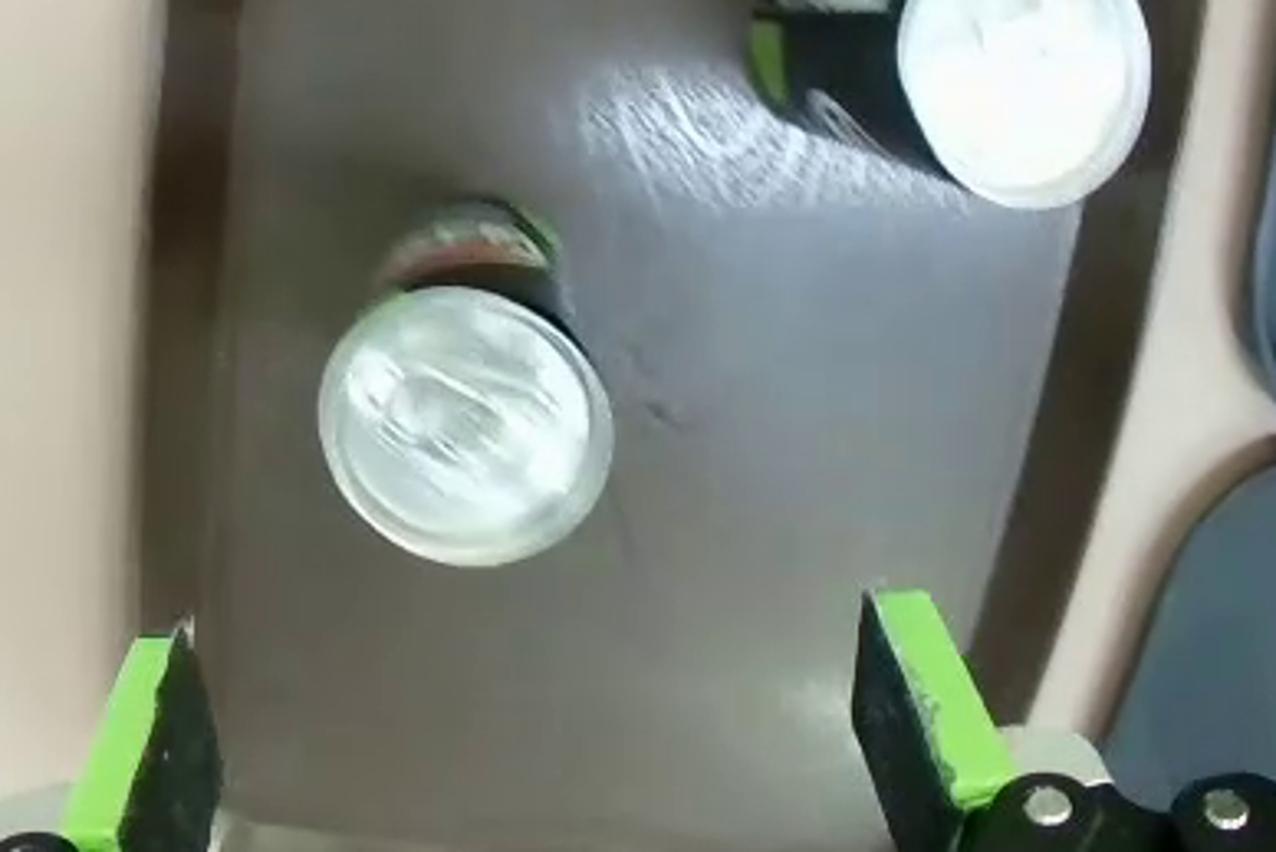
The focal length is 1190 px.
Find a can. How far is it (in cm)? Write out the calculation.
Location: (462, 393)
Opposite edges: (319, 437), (584, 349)
Size in the image = sqrt((584 - 319)^2 + (437 - 349)^2) = 279 px
Real size ≈ 5.1 cm
Distance = focal length * real size / size in the image = 1190 * 5.1 / 279 = 21.8 cm
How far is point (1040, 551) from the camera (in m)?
0.348
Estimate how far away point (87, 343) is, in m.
0.335
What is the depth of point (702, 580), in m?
0.357
